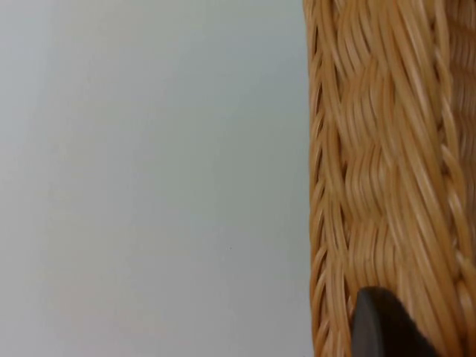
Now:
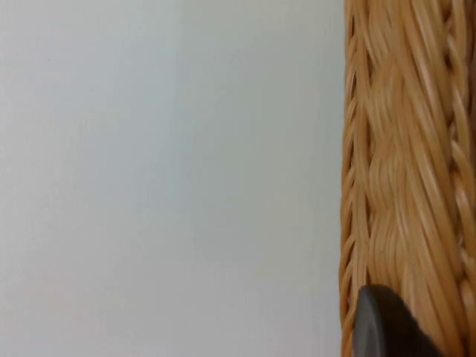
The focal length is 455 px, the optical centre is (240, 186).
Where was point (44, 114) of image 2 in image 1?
out of view
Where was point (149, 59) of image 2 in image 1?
out of view
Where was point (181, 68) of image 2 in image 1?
out of view
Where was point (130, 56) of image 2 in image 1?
out of view
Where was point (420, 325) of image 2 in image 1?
on the gripper
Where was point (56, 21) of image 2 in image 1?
out of view
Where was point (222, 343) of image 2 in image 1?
out of view
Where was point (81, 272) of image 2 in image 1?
out of view
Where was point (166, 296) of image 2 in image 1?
out of view
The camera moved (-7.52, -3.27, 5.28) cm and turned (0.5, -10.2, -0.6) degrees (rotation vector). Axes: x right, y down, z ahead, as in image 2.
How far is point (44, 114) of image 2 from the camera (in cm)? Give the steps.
In image 1: out of view, so can't triangulate
Estimated depth ≈ 17.8 cm
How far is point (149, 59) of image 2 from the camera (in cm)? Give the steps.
In image 1: out of view, so can't triangulate
Estimated depth ≈ 19.1 cm
